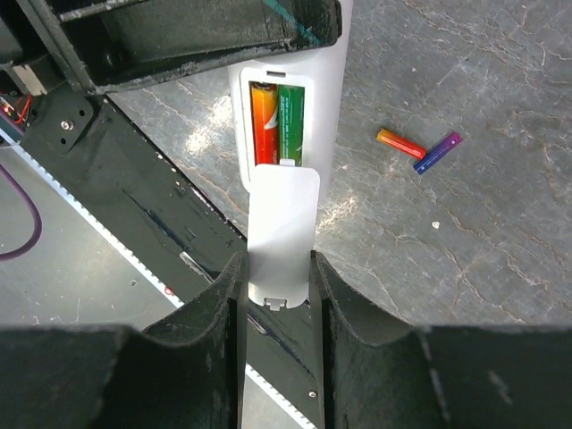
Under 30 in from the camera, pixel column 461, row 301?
yes
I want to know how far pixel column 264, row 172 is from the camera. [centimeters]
13.7
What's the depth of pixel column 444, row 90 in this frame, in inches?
11.1
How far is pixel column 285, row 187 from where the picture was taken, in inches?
5.4
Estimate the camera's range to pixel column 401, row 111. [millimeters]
293
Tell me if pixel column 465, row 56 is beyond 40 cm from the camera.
no
